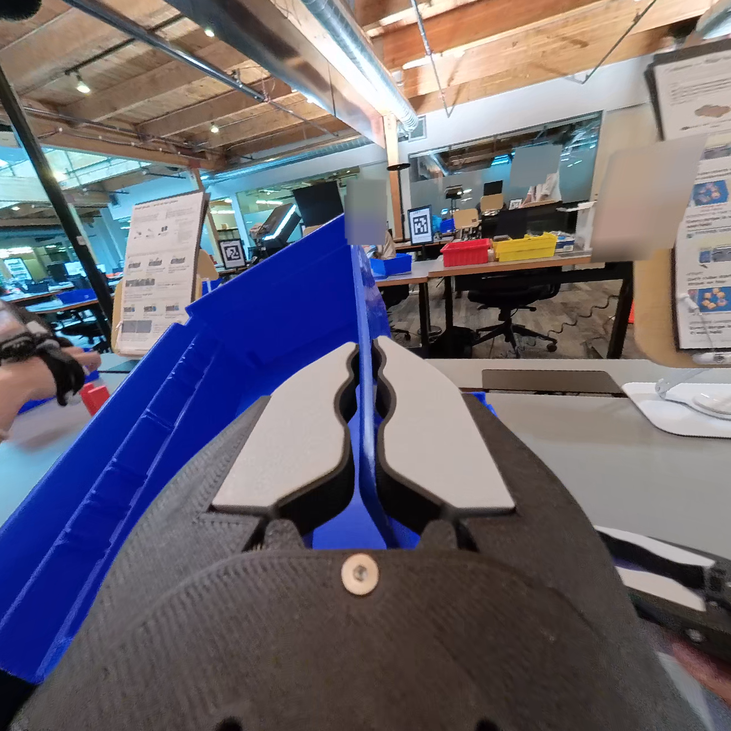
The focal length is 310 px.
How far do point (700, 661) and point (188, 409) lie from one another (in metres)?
0.386

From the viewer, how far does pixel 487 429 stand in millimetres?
83

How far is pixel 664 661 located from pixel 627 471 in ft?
0.772

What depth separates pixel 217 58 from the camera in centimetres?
399.4

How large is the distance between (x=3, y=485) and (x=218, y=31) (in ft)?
9.831

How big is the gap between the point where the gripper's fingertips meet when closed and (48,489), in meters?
0.207

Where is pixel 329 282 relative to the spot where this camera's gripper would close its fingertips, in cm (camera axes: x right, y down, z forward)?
(-3.6, -7.9, 18.1)

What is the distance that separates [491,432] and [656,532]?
434mm

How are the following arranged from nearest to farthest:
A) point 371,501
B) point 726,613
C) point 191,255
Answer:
point 371,501 < point 726,613 < point 191,255

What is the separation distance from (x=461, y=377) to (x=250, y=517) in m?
0.722

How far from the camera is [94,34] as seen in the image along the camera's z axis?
315.1cm

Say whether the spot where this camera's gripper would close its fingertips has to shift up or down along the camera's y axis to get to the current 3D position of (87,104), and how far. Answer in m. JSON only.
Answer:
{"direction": "up", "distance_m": 3.943}

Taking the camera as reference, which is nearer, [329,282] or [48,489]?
[48,489]

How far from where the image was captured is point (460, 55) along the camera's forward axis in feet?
16.044

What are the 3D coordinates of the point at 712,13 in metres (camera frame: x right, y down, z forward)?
(4.089, -4.147, 3.617)

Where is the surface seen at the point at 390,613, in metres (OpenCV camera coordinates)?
(0.004, 0.037, 0.046)

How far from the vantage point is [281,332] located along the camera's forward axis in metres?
0.353

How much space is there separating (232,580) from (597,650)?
54 mm

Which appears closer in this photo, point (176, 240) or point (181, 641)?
point (181, 641)

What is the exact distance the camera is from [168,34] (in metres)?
3.605

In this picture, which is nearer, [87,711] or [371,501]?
[87,711]

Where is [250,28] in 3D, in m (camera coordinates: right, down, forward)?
(-0.901, -2.638, 2.399)

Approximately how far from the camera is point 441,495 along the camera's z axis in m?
0.066

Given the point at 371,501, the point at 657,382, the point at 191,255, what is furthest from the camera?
the point at 191,255

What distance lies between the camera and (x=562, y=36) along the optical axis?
14.735 feet

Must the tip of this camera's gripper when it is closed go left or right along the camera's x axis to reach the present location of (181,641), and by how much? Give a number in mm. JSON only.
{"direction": "left", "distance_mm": 24}

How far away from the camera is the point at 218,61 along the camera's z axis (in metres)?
4.021
